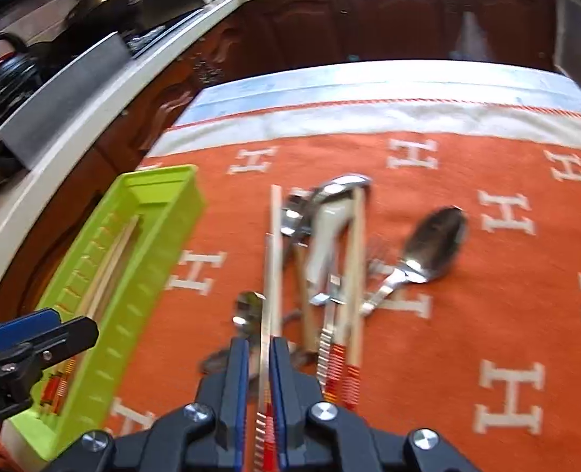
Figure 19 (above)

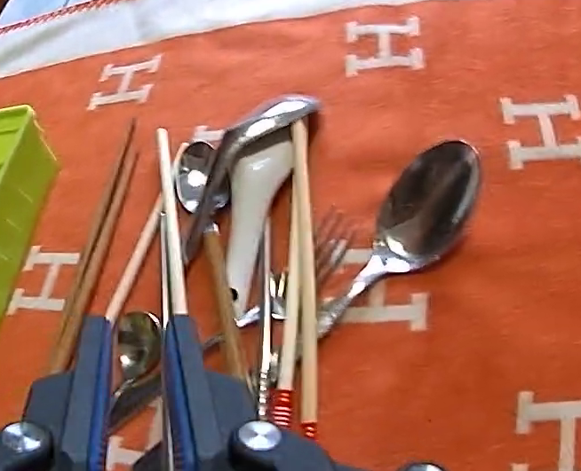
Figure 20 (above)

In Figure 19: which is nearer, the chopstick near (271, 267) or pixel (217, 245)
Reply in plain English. It's the chopstick near (271, 267).
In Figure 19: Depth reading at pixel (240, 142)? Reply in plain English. It's roughly 39.9 centimetres from the lens.
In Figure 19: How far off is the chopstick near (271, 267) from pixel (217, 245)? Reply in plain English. About 7.2 centimetres apart.
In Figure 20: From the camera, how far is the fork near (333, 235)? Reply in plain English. Roughly 25.5 centimetres from the viewpoint.
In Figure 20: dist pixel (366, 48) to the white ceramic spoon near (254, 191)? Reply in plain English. Roughly 12.1 centimetres in a straight line.
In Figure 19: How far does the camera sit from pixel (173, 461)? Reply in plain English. It's 5.5 centimetres away.
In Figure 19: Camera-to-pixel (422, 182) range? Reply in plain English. Pixel (422, 182) sits about 27.8 centimetres away.
